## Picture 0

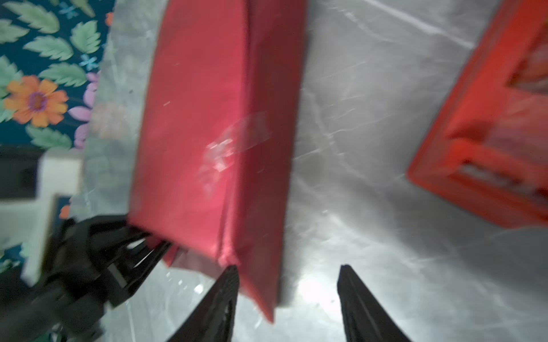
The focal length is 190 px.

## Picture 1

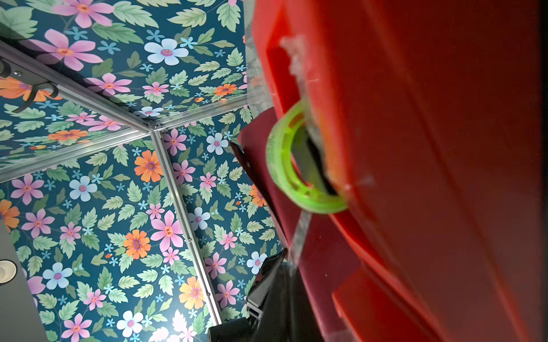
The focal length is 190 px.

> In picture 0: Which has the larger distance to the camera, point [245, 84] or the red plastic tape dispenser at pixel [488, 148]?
point [245, 84]
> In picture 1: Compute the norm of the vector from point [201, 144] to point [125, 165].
approx. 28.2 cm
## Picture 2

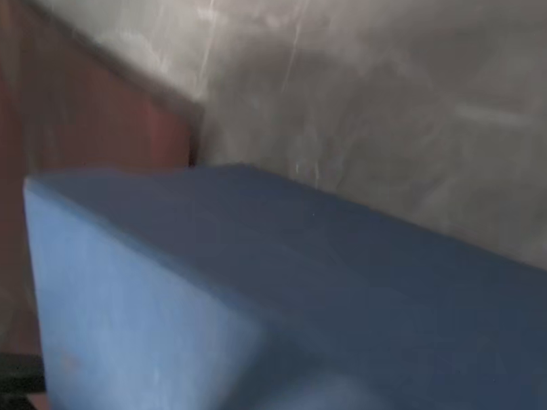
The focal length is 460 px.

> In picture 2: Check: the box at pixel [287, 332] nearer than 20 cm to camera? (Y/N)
Y
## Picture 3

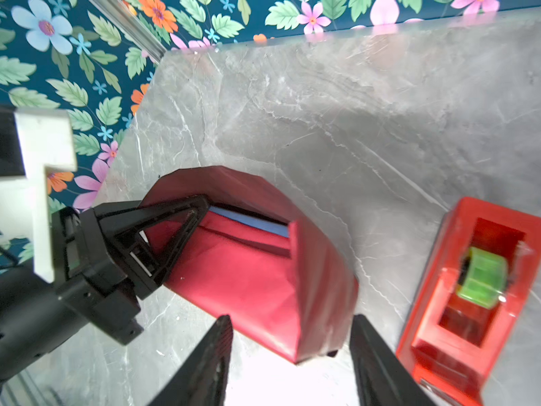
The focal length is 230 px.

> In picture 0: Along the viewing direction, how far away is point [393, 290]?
approx. 13.8 cm
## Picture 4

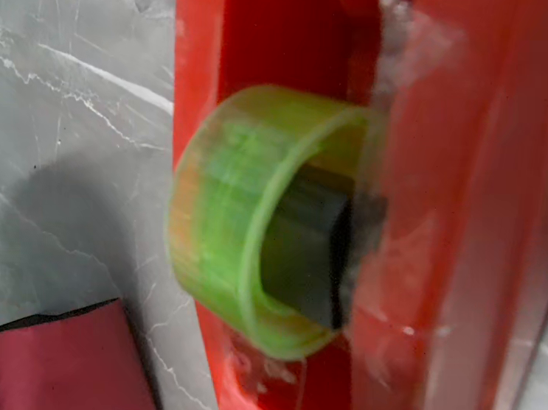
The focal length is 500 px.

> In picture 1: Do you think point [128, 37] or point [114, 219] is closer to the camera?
point [128, 37]
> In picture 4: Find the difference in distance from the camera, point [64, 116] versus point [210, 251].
approx. 17.1 cm
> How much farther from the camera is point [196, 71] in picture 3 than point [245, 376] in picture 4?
41.8 cm
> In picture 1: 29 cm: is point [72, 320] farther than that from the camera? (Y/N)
Y
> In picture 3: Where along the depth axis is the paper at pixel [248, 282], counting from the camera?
approx. 17.2 cm
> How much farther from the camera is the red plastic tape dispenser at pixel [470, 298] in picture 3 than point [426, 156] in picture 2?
3.1 cm
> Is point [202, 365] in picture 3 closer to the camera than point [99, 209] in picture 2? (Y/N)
Y
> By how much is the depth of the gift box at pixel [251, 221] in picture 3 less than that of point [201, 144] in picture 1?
59.2 cm
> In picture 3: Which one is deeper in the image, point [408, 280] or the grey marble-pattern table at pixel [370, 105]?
the grey marble-pattern table at pixel [370, 105]
